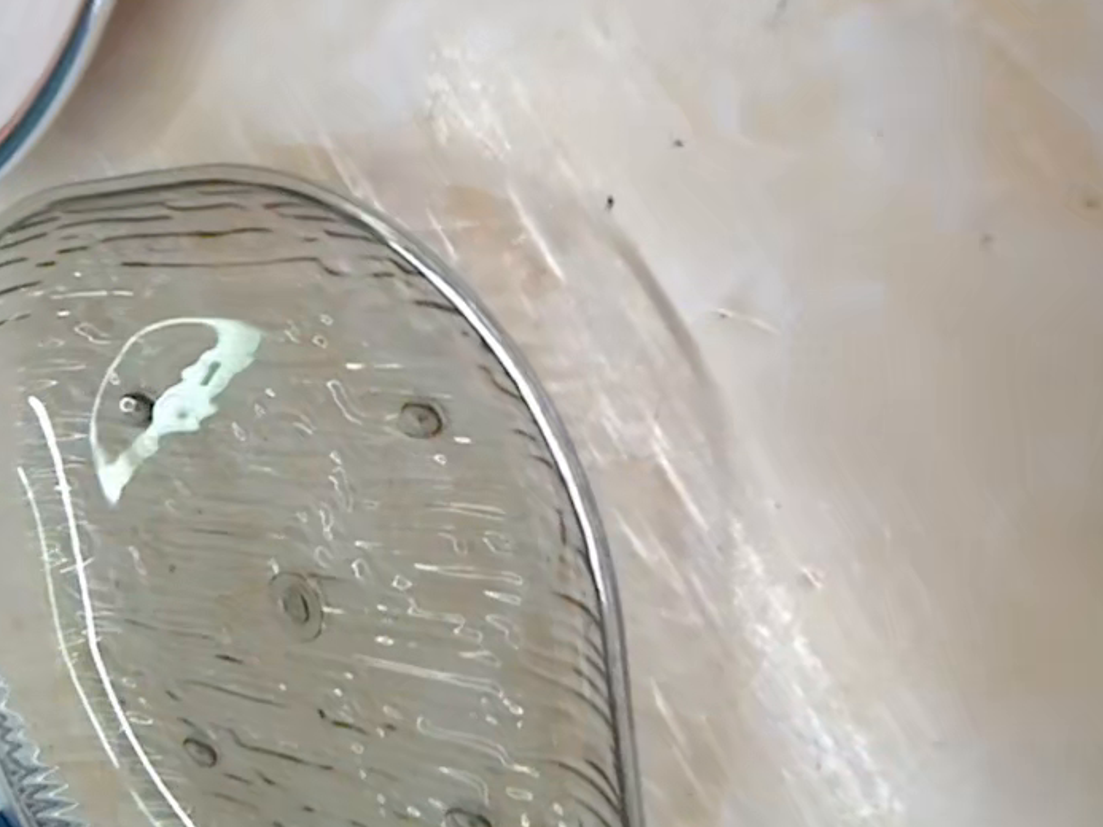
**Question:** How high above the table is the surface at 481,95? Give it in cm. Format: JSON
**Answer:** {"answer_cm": 0.0}

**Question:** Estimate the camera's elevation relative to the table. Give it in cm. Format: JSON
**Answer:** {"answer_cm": 13.3}

